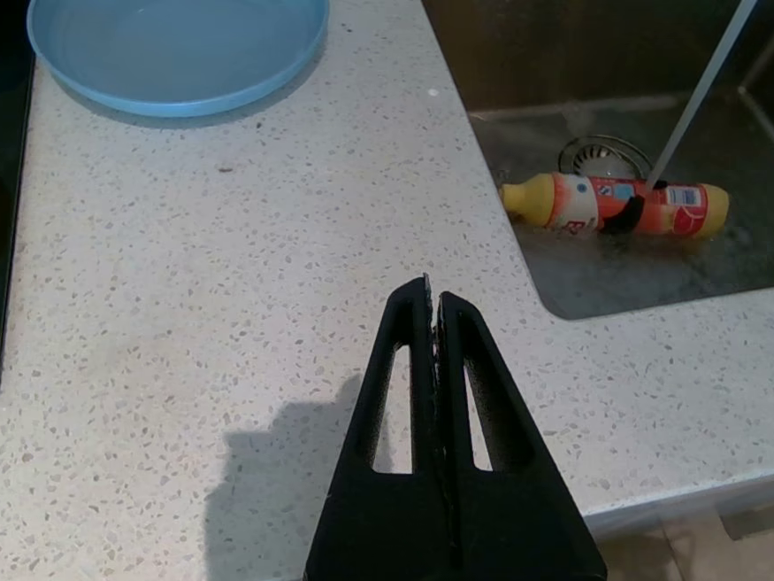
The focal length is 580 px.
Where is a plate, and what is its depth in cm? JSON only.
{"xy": [168, 58], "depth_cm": 38.4}
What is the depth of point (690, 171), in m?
0.70
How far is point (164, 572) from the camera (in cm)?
23.4
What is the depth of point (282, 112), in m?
0.37
